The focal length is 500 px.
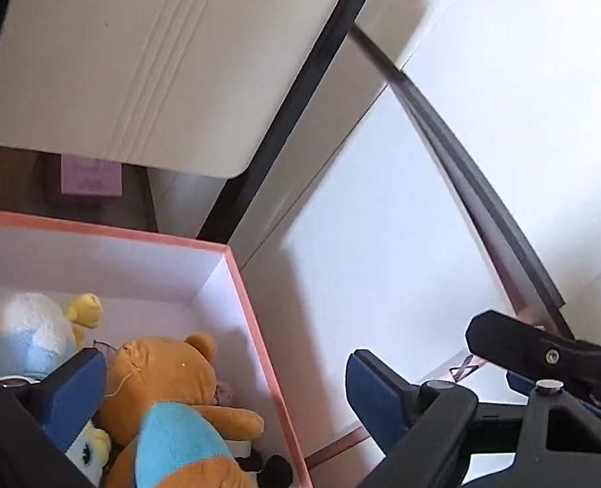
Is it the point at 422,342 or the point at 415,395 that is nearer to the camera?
the point at 415,395

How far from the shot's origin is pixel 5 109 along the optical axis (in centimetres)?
39.2

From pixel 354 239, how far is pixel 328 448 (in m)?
0.253

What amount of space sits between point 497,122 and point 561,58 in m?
0.099

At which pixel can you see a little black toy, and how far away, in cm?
(271,473), 43.4 cm

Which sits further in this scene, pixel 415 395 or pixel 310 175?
pixel 310 175

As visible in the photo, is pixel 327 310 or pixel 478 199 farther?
pixel 327 310

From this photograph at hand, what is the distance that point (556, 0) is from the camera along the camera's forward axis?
0.428 metres

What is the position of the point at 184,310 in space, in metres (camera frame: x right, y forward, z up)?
(-0.144, 0.607, -0.083)

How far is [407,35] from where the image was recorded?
625 millimetres

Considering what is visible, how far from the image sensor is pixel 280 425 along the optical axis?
45.9 centimetres

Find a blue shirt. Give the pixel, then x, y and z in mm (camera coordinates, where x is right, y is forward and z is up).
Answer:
(181, 410), at (-96, 390, -138)

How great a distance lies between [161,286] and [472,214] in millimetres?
360

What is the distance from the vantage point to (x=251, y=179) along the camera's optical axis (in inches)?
25.48

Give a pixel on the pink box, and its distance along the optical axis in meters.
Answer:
[94,234], 0.495 meters

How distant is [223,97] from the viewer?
506 millimetres

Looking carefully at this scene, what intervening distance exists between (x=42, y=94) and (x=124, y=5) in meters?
0.113

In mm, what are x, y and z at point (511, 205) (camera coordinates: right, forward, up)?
(204, 450, 37)

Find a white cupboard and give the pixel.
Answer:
(362,248)

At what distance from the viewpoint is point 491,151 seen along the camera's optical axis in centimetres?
48.4

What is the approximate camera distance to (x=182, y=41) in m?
0.435
